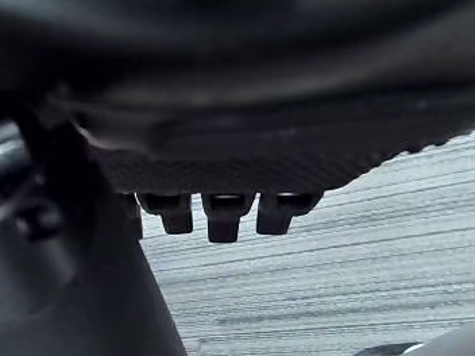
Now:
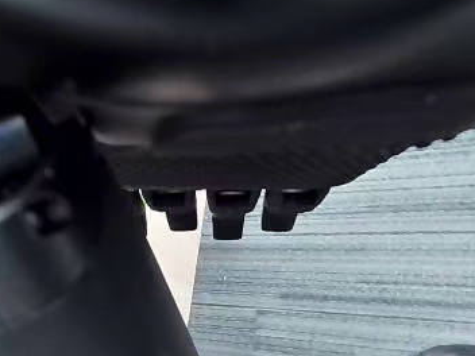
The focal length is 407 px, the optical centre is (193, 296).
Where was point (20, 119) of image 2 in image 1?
on the gripper
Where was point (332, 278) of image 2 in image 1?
[263, 299]
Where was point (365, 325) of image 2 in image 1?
[298, 339]
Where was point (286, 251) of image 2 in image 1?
[217, 279]
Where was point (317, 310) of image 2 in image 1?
[254, 332]
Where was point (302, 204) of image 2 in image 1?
on the gripper
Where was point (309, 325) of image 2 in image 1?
[249, 347]
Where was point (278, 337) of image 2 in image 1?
out of view
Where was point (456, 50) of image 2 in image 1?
on the gripper
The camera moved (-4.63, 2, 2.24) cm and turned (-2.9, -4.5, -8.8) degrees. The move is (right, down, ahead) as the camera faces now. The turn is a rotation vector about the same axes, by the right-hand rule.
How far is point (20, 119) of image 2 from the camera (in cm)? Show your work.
Same point in image 1: it moves with the camera, so can't triangulate
Depth by eye: about 4.8 cm
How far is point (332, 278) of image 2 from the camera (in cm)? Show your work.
Same point in image 1: (263, 299)
Lens distortion: small
Corrected for the turn = (263, 299) rotated by (2.9, 4.5, 8.8) degrees = (297, 292)
Disparity in x = 297 - 332 = -35 px
Pixels from centre = 297 - 193 = 104 px
Depth = (focal length * move right - pixels from centre * move ahead) / disparity = (407 * (-4.63) - 104 * 2.24) / (-35) = (-1884.41 - 232.96) / (-35) = -2117.37 / (-35) = 60.5 cm
